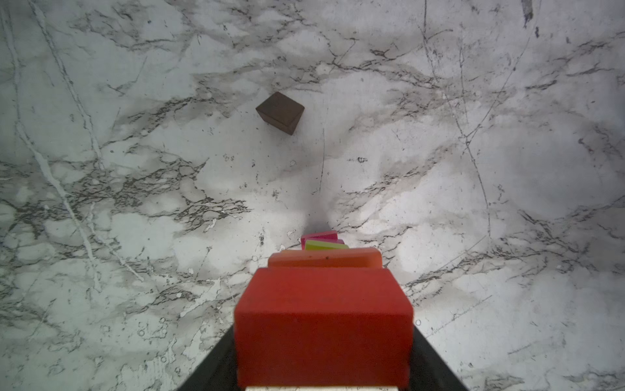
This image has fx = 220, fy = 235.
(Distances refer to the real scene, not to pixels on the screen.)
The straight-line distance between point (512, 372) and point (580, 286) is 0.10 meters.
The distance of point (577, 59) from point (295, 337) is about 0.33 meters.
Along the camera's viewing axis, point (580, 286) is 0.21 meters out.
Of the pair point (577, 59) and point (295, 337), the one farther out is point (577, 59).
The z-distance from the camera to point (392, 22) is 0.20 meters.
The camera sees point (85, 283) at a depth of 0.20 meters.
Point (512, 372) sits 0.21 meters from the camera.
